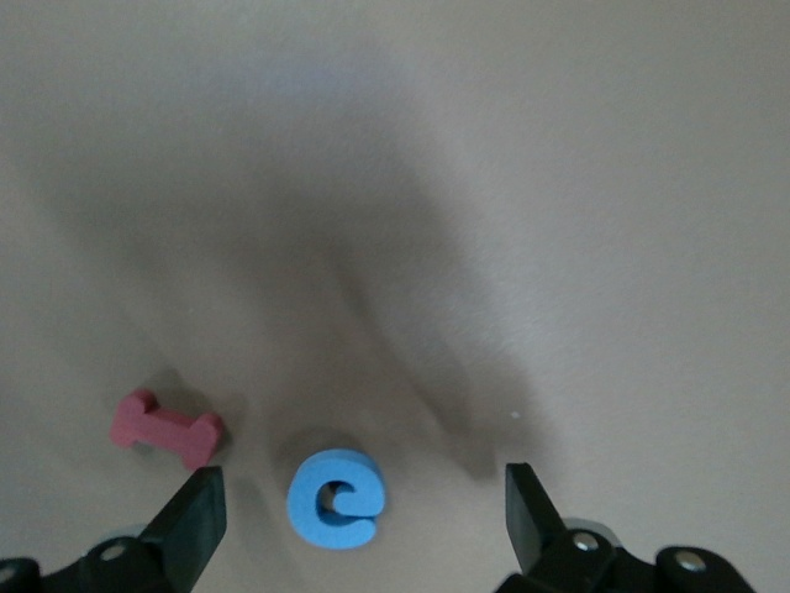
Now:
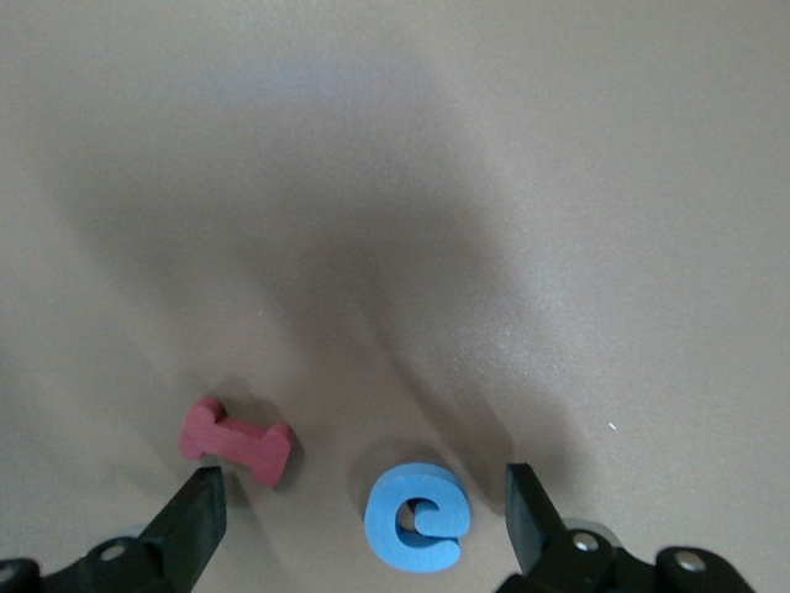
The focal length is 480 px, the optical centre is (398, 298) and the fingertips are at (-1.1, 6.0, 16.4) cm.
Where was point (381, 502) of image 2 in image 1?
[303, 485]
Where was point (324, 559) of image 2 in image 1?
[250, 537]
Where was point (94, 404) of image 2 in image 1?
[29, 396]
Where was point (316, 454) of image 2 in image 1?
[242, 440]
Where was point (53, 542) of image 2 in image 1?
out of view
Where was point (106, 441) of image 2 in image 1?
[40, 432]
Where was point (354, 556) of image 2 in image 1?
[276, 535]
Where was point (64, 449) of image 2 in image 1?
out of view
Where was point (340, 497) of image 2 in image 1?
[263, 479]
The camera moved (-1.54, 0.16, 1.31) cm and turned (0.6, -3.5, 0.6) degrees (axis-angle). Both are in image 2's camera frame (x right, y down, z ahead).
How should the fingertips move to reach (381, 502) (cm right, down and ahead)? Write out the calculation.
Same point in image 1: (303, 485)
Lens distortion: small
Without the rotation = (303, 485) rotated by (-0.6, 3.5, -0.6) degrees = (335, 490)
Disparity in x = 335 - 381 = -46 px
Pixels from centre = 335 - 398 = -63 px
Depth = (focal length × move right - pixels from centre × move ahead) / disparity = (480 × (-1.54) - (-63) × 1.31) / (-46) = (-739.2 - (-82.53)) / (-46) = -656.67 / (-46) = 14.3 cm
Right of the camera = (x - centre x) × depth / focal length = (381 - 398) × 14.3 / 480 = -0.5 cm
Down from the camera = (y - centre y) × depth / focal length = (502 - 298) × 14.3 / 480 = 6.1 cm
Offset = (right, down, depth) - fingertips = (-0.5, 6.1, 14.3) - (-1.1, 6.0, 16.4) = (0.6, 0.1, -2.1) cm
Is that point where the fingertips would close? yes
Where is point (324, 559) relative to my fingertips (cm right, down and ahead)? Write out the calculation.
Same point in image 1: (250, 537)
Lens distortion: small
Without the rotation = (250, 537) rotated by (-0.6, 3.5, -0.6) degrees = (283, 541)
Disparity in x = 283 - 324 = -41 px
Pixels from centre = 283 - 398 = -115 px
Depth = (focal length × move right - pixels from centre × move ahead) / disparity = (480 × (-1.54) - (-115) × 1.31) / (-41) = (-739.2 - (-150.65)) / (-41) = -588.55 / (-41) = 14.4 cm
Right of the camera = (x - centre x) × depth / focal length = (324 - 398) × 14.4 / 480 = -2.2 cm
Down from the camera = (y - centre y) × depth / focal length = (559 - 298) × 14.4 / 480 = 7.8 cm
Offset = (right, down, depth) - fingertips = (-2.2, 7.8, 14.4) - (-1.1, 6.0, 16.4) = (-1.1, 1.8, -2.0) cm
Is that point where the fingertips would close? maybe
